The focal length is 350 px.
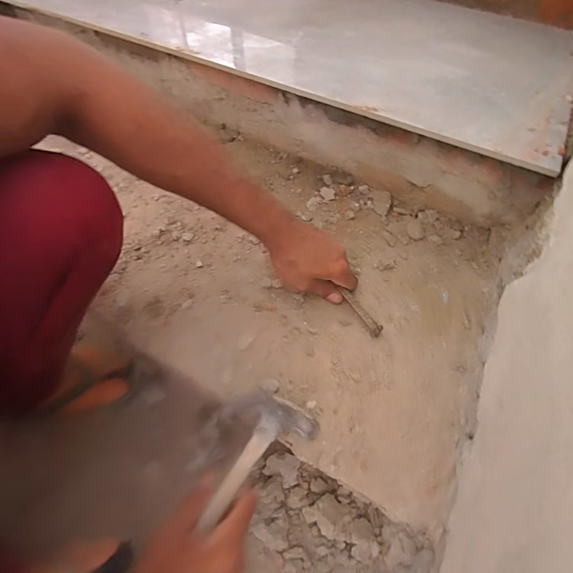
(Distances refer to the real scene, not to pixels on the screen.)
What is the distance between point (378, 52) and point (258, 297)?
39.3cm

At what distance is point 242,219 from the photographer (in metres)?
0.396

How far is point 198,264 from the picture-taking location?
53.1 centimetres

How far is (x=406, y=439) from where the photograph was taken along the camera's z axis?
397 millimetres

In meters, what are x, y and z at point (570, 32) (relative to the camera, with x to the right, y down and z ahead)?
(0.453, -0.404, 0.479)

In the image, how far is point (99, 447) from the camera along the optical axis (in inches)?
22.70

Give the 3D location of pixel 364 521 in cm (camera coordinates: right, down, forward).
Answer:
(10.3, 29.6, 48.4)

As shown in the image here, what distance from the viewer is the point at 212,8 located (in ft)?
1.869

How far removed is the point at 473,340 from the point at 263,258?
30.8 centimetres

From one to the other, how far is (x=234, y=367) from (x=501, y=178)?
0.414m

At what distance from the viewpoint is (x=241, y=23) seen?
1.782 feet

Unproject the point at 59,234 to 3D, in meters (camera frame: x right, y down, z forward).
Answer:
(-0.170, -0.042, 0.278)

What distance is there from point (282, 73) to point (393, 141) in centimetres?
18.1

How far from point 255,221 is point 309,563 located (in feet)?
1.404

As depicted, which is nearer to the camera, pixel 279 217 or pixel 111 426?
pixel 279 217

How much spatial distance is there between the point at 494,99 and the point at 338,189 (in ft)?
0.849

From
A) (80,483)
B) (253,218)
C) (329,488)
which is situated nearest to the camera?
(253,218)

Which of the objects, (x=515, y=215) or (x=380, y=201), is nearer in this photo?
(x=515, y=215)

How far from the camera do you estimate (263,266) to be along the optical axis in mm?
521

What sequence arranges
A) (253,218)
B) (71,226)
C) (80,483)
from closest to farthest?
(71,226)
(253,218)
(80,483)

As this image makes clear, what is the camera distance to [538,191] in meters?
0.399

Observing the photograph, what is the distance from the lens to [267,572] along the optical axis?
0.480 meters

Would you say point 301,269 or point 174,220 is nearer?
point 301,269
